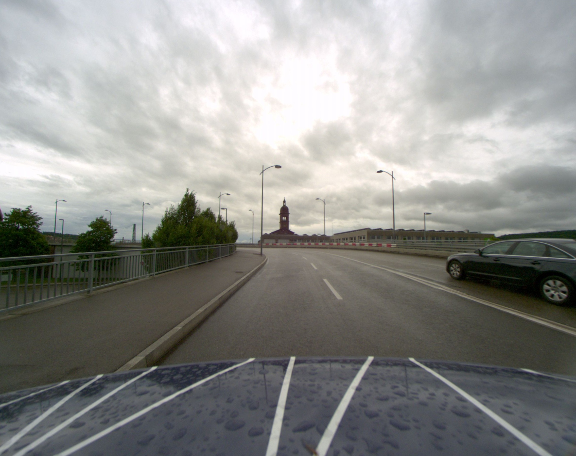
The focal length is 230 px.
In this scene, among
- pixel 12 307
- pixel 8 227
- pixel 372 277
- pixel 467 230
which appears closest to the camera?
pixel 12 307

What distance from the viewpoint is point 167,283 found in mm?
7661

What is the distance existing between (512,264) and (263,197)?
1865cm

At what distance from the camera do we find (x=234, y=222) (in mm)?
25705

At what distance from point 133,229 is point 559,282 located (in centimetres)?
9135

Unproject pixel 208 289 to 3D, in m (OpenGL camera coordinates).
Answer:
(-2.48, -1.92, -7.23)

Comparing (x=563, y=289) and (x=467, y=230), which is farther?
(x=467, y=230)

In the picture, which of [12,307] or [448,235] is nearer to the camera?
[12,307]

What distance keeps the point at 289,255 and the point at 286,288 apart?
599 inches

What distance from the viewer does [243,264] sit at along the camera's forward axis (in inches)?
546

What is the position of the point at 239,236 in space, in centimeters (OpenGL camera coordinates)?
(-532, -94, -2572)

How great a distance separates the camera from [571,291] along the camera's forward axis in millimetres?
4474

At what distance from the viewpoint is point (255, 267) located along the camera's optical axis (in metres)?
13.2

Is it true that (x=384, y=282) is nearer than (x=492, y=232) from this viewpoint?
Yes

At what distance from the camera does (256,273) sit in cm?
1163

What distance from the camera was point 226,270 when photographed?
1116 centimetres

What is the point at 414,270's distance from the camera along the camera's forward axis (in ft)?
35.4

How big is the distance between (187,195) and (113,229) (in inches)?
1457

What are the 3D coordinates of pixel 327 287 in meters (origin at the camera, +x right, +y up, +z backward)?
(1.35, -2.02, -7.66)

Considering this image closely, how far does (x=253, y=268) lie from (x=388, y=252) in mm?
16930

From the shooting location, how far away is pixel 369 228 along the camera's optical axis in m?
63.3

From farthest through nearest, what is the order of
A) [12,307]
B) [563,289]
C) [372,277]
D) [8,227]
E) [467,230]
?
[467,230] → [8,227] → [372,277] → [563,289] → [12,307]

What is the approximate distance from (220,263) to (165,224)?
3.73 meters
